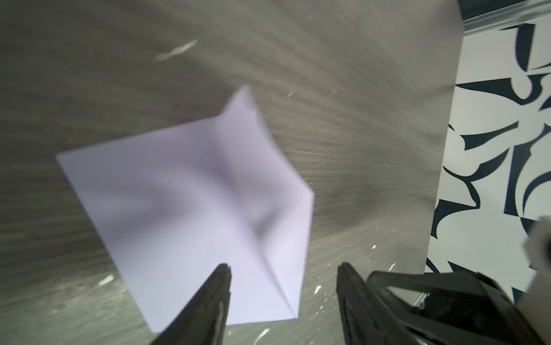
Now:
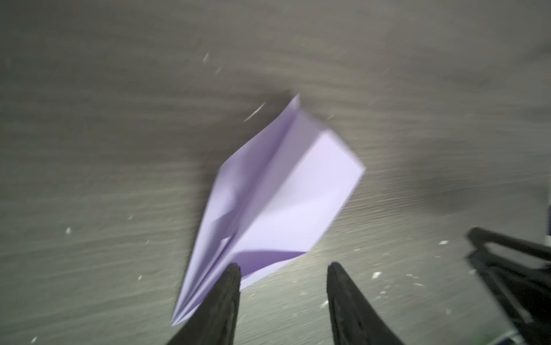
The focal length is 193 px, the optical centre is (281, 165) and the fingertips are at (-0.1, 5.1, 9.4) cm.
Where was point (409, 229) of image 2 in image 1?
[351, 235]
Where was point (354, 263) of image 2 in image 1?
[303, 277]
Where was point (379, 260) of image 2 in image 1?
[321, 273]
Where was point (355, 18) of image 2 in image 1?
out of view
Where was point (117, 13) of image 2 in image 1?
out of view
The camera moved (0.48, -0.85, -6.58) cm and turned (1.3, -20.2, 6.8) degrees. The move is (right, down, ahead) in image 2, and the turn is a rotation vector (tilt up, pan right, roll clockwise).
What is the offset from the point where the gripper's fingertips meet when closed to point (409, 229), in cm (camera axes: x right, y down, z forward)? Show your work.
In image 1: (351, 235)
Lens distortion: small
With the camera's turn undone = (351, 235) rotated by (-1.3, 20.2, -6.8) degrees = (456, 242)
Parallax in x = 456 - 409 = 47 px
Pixels from centre = 456 - 281 = 175 px
Depth = (focal length * move right - pixels from centre * move ahead) / parallax = (193 * 0.48 - 175 * (-6.58)) / 47 = (92.64 - (-1151.5)) / 47 = 1244.14 / 47 = 26.5 cm
Right of the camera ~ 17.5 cm
Down from the camera ~ 8.2 cm
From the fingertips = (right, down, depth) - fingertips = (17.5, 8.2, 26.5) - (-0.1, 5.1, 9.4) = (17.6, 3.1, 17.1) cm
Would closing now pinch that exact spot? no
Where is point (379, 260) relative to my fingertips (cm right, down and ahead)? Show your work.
In image 1: (321, 273)
Lens distortion: small
With the camera's turn undone = (321, 273) rotated by (-1.3, 20.2, -6.8) degrees = (419, 287)
Parallax in x = 419 - 379 = 40 px
Pixels from centre = 419 - 281 = 138 px
Depth = (focal length * move right - pixels from centre * move ahead) / parallax = (193 * 0.48 - 138 * (-6.58)) / 40 = (92.64 - (-908.04)) / 40 = 1000.68 / 40 = 25.0 cm
Right of the camera ~ 12.7 cm
Down from the camera ~ 11.6 cm
From the fingertips = (right, down, depth) - fingertips = (12.7, 11.6, 25.0) - (-0.1, 5.1, 9.4) = (12.8, 6.5, 15.6) cm
Would closing now pinch that exact spot? no
